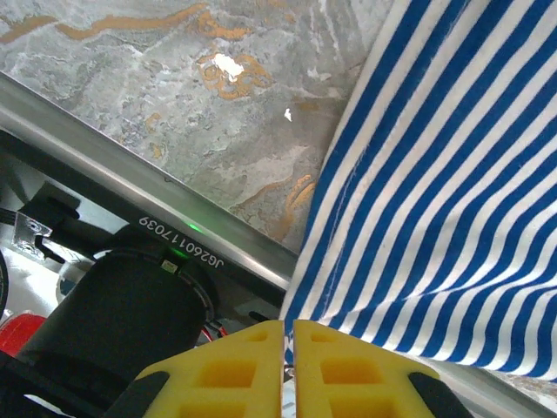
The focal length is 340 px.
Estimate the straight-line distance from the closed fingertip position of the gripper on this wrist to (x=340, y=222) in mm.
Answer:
59

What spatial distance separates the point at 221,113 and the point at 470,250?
0.11 metres

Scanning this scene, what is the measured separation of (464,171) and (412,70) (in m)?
0.04

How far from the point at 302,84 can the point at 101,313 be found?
114 mm

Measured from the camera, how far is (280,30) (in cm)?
10.4

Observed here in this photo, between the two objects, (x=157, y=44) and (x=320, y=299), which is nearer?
(x=157, y=44)

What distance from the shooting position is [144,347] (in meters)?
0.13

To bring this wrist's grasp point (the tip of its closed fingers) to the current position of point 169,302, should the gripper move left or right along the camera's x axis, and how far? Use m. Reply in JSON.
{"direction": "left", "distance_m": 0.050}

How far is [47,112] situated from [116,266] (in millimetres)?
71

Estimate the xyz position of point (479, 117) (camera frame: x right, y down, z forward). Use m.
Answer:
(0.063, -0.029, 0.109)

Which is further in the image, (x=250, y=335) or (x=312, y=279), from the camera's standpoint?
(x=312, y=279)

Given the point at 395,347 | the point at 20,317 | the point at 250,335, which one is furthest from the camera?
the point at 20,317

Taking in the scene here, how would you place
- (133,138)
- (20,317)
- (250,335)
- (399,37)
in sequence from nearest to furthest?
(250,335) < (399,37) < (133,138) < (20,317)

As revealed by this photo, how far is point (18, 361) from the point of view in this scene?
0.353ft

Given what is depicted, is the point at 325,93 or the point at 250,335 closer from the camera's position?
the point at 250,335

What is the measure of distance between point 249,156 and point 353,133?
40 millimetres

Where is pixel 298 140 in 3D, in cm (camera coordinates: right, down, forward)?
(0.6, -2.5, 12.5)

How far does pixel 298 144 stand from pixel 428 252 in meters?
0.07

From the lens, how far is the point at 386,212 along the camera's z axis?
0.14m

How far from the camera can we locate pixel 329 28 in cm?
10.2

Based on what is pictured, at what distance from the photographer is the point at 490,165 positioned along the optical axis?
4.63 inches

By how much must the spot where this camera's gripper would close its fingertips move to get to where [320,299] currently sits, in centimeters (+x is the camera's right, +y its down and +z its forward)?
(1.6, 0.6, 6.4)

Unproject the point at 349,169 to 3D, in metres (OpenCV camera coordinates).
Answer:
(0.025, -0.015, 0.127)

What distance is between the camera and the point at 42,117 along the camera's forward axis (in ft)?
0.46

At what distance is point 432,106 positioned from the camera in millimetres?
110

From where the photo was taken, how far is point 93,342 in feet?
0.40

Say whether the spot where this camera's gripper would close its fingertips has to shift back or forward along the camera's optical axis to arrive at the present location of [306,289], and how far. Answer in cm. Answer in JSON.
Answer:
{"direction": "forward", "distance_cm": 6.4}
